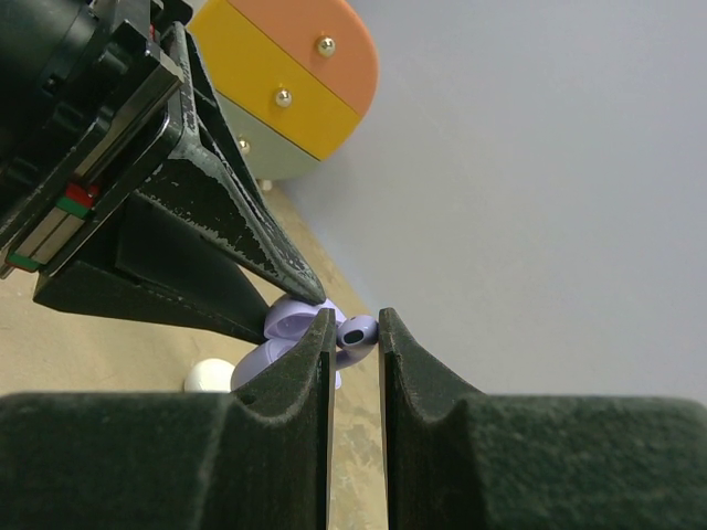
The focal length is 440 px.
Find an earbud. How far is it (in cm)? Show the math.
Location: (357, 336)
Edges: (356, 362), (358, 316)
Size in pixels = sqrt((358 - 356)^2 + (362 - 316)^2) = 46 px
True size: about 1.6 cm
Distance from the camera = focal length * true size / size in pixels = 440 * 1.6 / 46 = 15.3 cm
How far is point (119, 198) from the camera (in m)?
0.111
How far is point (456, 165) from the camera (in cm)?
59.9
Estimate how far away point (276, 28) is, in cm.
44.8
